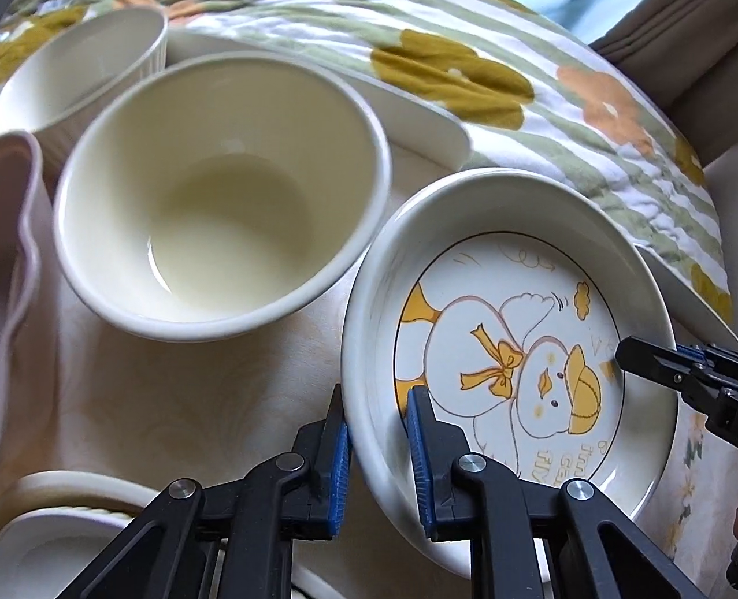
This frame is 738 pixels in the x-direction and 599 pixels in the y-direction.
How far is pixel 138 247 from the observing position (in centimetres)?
13.8

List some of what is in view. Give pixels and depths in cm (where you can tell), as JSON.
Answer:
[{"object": "cream bowl", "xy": [220, 195], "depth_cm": 15.8}, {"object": "yellow duck drawing", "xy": [497, 328], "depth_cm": 14.4}, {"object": "ribbed white bowl", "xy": [75, 74]}]

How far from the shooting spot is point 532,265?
15.8cm

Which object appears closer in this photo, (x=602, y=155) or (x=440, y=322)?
(x=440, y=322)

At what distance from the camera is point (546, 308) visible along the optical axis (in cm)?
15.4

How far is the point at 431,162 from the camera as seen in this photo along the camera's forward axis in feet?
0.674

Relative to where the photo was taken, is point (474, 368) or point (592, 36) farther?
point (592, 36)

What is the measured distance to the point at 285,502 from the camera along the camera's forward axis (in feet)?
0.219

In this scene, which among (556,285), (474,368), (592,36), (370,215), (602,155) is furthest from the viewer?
(592,36)

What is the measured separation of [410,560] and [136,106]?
229 millimetres

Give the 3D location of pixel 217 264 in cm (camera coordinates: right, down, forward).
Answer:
(-6.7, -1.6, 14.8)

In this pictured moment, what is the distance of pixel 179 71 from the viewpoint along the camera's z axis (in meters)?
0.117

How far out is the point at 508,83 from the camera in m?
0.536

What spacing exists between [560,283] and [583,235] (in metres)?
0.030

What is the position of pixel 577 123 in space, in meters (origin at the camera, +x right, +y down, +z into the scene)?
(0.412, -0.355, 0.558)

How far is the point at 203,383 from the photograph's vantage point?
0.137 m

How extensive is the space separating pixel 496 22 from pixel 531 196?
80.3 cm

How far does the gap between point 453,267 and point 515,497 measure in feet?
0.328
